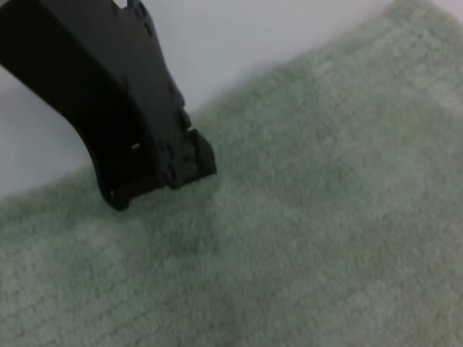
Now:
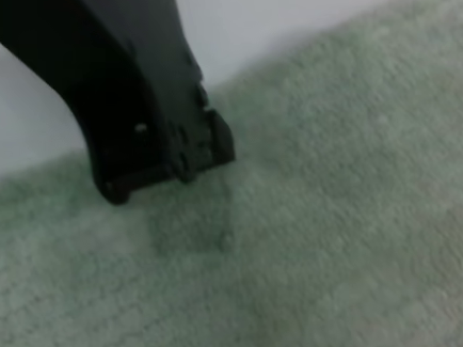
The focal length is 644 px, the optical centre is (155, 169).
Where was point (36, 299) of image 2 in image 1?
[42, 299]
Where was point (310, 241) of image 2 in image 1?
[271, 244]
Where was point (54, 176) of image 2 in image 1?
[53, 196]
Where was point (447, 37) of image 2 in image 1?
[383, 69]
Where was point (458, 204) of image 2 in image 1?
[392, 210]
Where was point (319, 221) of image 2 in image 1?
[277, 227]
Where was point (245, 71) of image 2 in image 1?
[213, 101]
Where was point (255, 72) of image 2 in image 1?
[221, 102]
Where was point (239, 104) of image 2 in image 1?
[208, 130]
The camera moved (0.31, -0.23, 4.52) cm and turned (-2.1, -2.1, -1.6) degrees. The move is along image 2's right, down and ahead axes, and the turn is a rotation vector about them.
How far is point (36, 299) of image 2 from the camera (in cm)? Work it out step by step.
Match in image 1: (42, 299)
Lens distortion: small
Corrected for the turn = (42, 299) rotated by (2.1, 2.1, 1.6) degrees = (64, 271)
Parallax in x = 64 − 36 = 28 px
Pixels from centre = 64 − 155 = -91 px
Depth = (focal length × move right − pixels from centre × move ahead) / parallax = (644 × 0.31 − (-91) × 4.52) / 28 = (199.64 − (-411.32)) / 28 = 610.96 / 28 = 21.8 cm
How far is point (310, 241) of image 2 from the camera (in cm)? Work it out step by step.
Match in image 1: (271, 244)
Lens distortion: small
Corrected for the turn = (271, 244) rotated by (2.1, 2.1, 1.6) degrees = (293, 224)
Parallax in x = 293 − 310 = -17 px
Pixels from centre = 293 − 155 = 138 px
Depth = (focal length × move right − pixels from centre × move ahead) / parallax = (644 × 0.31 − 138 × 4.52) / (-17) = (199.64 − 623.76) / (-17) = -424.12 / (-17) = 24.9 cm
